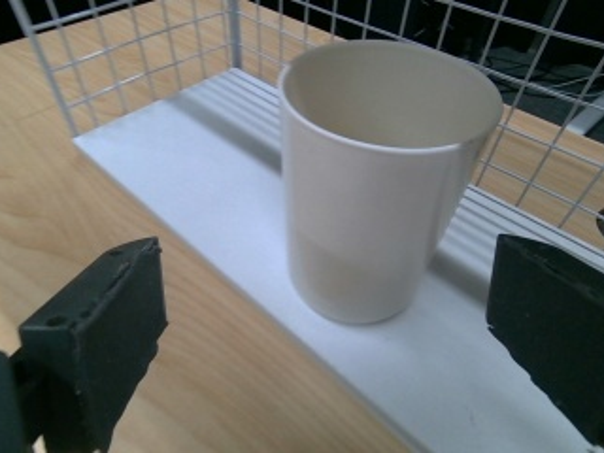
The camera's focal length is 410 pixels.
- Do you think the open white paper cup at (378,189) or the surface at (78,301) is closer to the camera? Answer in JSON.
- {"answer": "surface at (78,301)"}
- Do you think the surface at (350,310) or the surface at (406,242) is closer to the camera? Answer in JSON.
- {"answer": "surface at (406,242)"}
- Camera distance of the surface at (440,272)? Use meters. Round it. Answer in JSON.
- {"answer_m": 0.21}
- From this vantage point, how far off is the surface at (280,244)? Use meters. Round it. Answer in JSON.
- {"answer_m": 0.22}
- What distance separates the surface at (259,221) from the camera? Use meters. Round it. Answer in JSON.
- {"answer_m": 0.23}
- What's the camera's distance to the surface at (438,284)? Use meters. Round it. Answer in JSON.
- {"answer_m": 0.21}
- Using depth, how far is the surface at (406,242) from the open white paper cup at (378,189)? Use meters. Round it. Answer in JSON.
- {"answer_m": 0.03}
